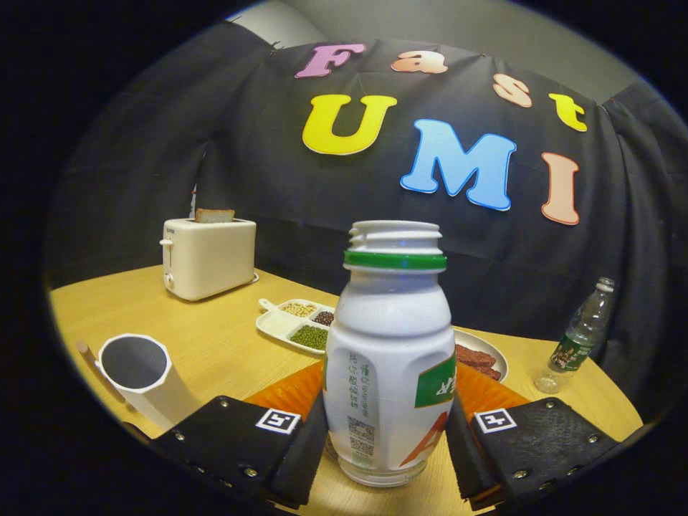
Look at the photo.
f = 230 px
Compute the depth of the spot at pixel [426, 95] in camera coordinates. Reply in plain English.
Seen from the camera, the spot at pixel [426, 95] lies at a depth of 0.611 meters.
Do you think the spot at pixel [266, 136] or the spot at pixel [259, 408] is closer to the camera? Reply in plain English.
Of the spot at pixel [266, 136] and the spot at pixel [259, 408], the one in front from the camera's view is the spot at pixel [259, 408].
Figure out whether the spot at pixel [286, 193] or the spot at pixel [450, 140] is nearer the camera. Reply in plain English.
The spot at pixel [450, 140] and the spot at pixel [286, 193] differ in depth, and the closer of them is the spot at pixel [450, 140].
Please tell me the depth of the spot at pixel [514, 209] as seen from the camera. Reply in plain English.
From the lens, the spot at pixel [514, 209] is about 0.573 meters away.
